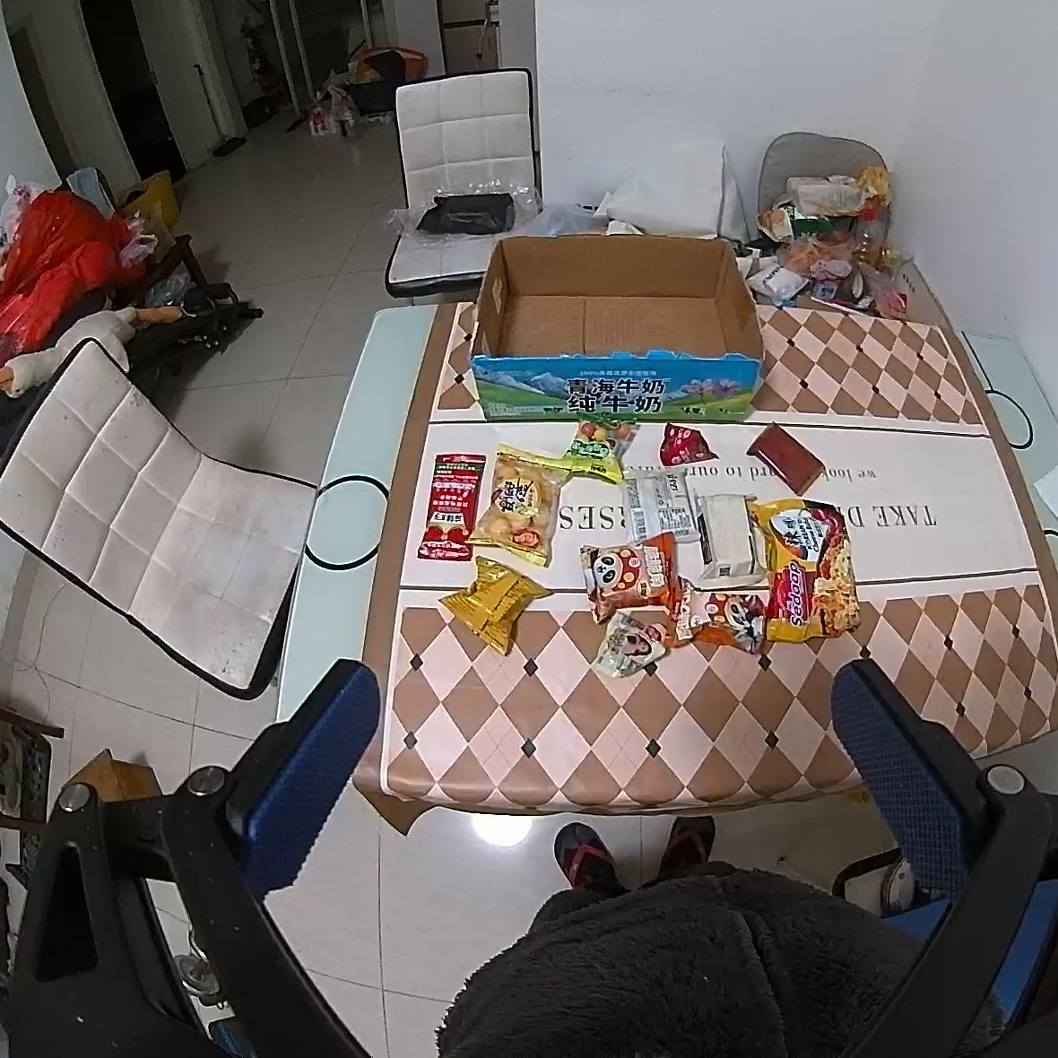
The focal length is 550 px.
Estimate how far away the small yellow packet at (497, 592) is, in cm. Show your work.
Actual span ≈ 7.1 cm
Opposite edges: (471, 630), (514, 570)
Span in pixels = √((514 - 471)² + (630 - 570)²) = 74 px
Depth = focal length × actual span / span in pixels = 550 × 7.1 / 74 = 52.8 cm
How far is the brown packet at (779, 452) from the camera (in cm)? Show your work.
Actual span ≈ 8.4 cm
Opposite edges: (758, 435), (814, 481)
Span in pixels = √((814 - 758)² + (481 - 435)²) = 72 px
Depth = focal length × actual span / span in pixels = 550 × 8.4 / 72 = 64.2 cm
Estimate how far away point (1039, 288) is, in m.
0.700
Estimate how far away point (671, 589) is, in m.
0.526
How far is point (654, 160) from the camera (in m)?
1.148
